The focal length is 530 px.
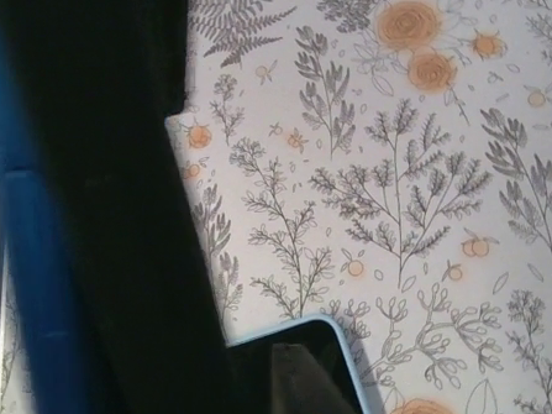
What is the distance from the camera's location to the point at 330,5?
0.387 m

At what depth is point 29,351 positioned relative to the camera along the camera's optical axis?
51 mm

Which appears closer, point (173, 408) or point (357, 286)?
point (173, 408)

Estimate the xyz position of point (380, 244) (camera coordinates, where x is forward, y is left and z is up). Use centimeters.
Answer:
(32.0, -6.1, -2.2)

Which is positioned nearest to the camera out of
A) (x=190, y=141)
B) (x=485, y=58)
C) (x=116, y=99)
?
(x=116, y=99)

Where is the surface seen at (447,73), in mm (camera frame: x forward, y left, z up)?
(346, -110, 86)

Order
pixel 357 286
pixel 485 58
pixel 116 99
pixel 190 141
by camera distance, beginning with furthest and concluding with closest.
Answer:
pixel 190 141 → pixel 485 58 → pixel 357 286 → pixel 116 99

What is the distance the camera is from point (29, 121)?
44mm

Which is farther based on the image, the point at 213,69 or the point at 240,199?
the point at 213,69

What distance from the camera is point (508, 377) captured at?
28.2 cm

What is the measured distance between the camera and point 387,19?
371 mm

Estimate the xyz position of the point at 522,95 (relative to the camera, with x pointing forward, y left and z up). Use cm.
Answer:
(33.0, -14.9, 6.8)

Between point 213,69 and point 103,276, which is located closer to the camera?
point 103,276

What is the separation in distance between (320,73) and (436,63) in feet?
0.249

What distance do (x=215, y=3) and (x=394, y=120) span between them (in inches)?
7.01

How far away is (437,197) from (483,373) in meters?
0.100

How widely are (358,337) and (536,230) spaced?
114mm

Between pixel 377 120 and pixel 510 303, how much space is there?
0.134 metres

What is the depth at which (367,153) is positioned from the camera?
341 mm

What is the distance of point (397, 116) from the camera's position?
34.5 centimetres

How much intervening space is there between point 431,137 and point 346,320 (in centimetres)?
12.4

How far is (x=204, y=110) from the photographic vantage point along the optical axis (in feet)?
1.256

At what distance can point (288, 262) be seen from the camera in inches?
12.98
